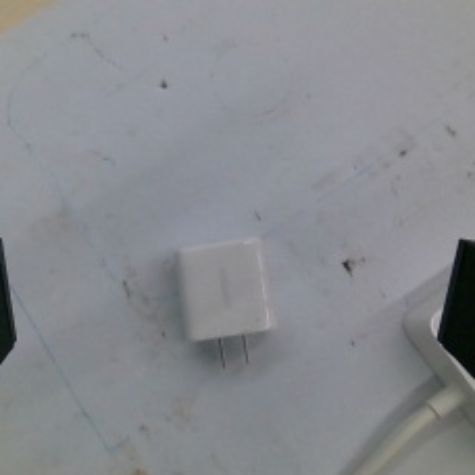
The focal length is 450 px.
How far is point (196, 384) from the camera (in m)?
0.250
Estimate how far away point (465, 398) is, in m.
0.225
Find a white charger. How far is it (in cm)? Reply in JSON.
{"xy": [223, 276], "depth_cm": 23.4}
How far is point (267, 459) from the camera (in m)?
0.241
